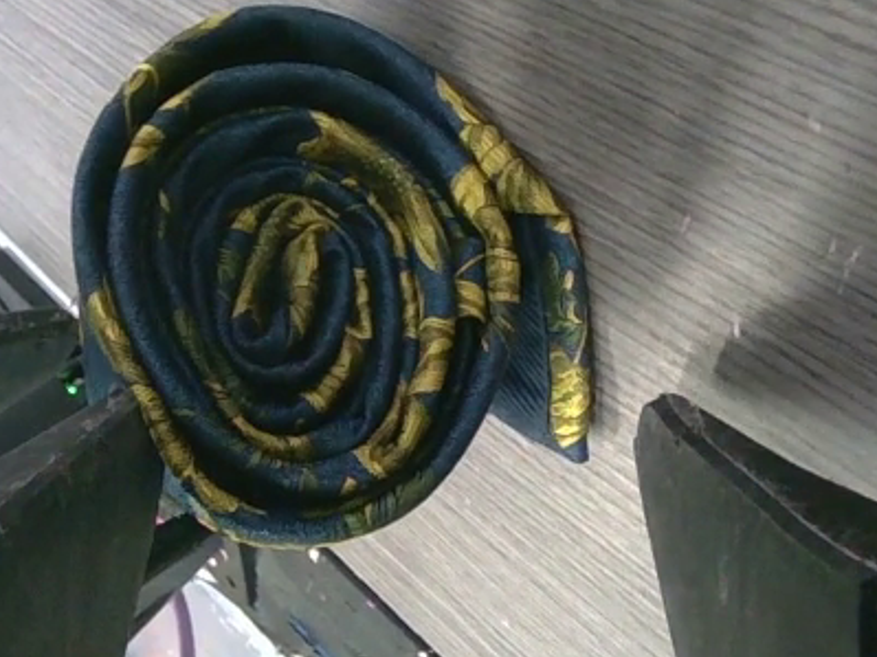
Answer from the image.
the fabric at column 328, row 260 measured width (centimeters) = 7.8
